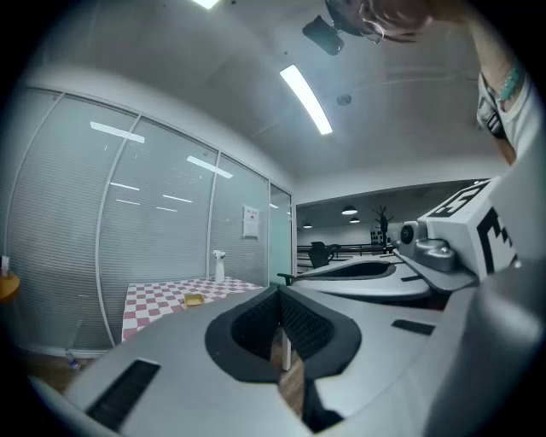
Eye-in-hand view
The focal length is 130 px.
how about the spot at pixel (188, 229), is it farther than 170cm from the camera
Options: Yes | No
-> No
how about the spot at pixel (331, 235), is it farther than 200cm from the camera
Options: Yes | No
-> Yes
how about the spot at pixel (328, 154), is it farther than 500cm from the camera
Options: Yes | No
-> No
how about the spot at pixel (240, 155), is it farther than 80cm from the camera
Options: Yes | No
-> Yes
